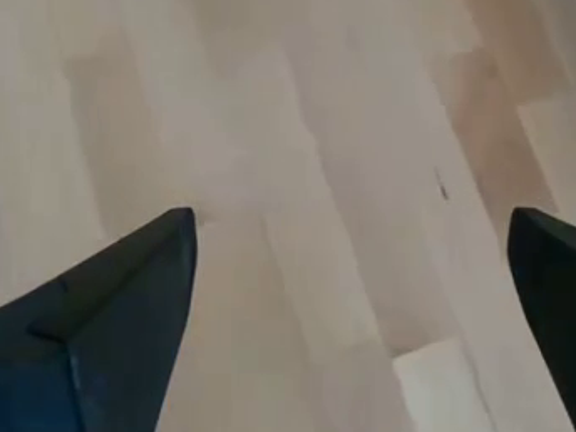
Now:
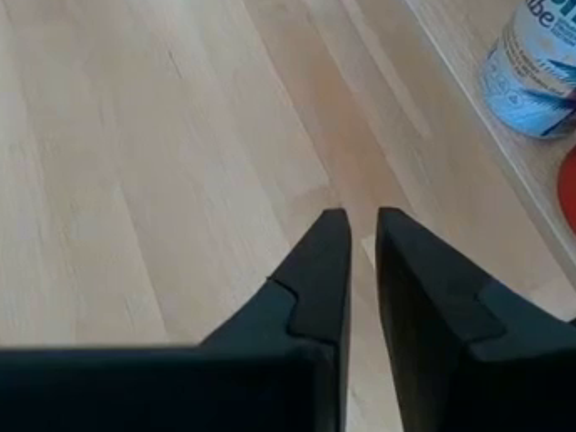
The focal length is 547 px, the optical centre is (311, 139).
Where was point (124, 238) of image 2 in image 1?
[282, 86]
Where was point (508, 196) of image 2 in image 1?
out of view
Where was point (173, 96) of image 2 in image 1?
out of view
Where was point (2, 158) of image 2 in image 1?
out of view
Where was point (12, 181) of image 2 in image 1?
[167, 21]
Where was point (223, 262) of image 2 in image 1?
[380, 116]
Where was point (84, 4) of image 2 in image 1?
out of view
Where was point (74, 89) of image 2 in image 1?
out of view
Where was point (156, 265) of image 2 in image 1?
[315, 114]
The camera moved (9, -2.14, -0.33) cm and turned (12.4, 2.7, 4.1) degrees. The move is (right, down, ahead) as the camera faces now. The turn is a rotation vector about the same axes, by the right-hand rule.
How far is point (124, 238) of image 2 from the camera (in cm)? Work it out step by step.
Match in image 1: (282, 86)
Lens distortion: small
Without the rotation = (282, 86) rotated by (-12.4, -2.7, -4.1) degrees = (256, 208)
Parallax in x = 256 - 124 = 132 px
Pixels from centre = 256 - 311 = -55 px
Depth = (focal length × move right - pixels from centre × move ahead) / parallax = (547 × 9 - (-55) × (-0.33)) / 132 = (4923 - 18.15) / 132 = 4904.85 / 132 = 37.2 cm
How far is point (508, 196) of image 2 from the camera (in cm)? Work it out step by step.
Match in image 1: out of view, so can't triangulate
Depth ≈ 41.2 cm
